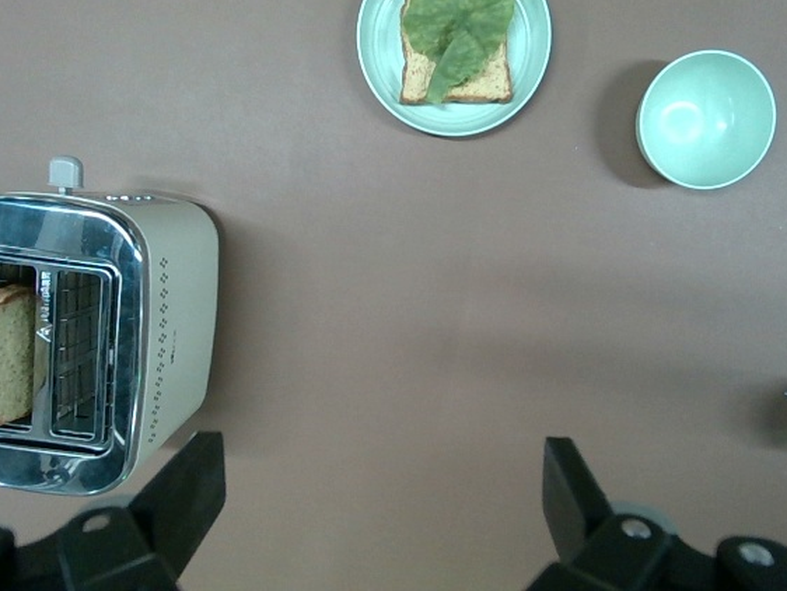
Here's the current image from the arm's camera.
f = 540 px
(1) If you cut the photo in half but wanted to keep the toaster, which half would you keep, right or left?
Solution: left
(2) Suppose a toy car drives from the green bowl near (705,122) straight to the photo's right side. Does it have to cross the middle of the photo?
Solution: no
